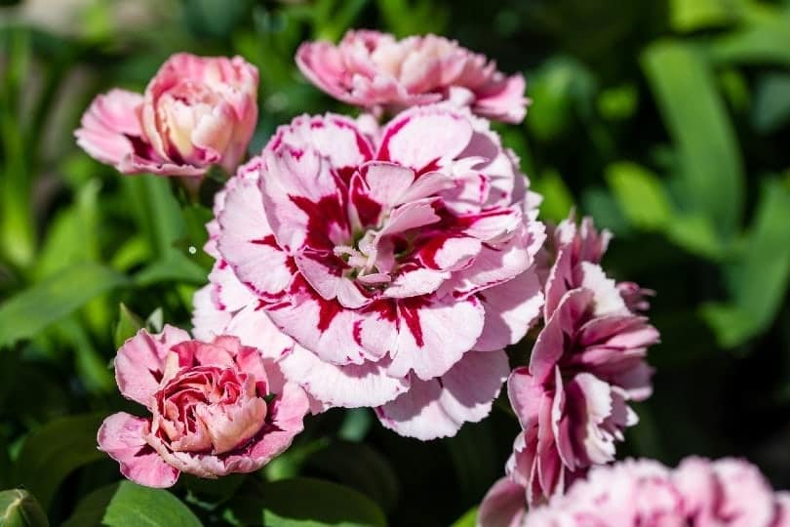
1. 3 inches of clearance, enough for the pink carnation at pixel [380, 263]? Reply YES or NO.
YES
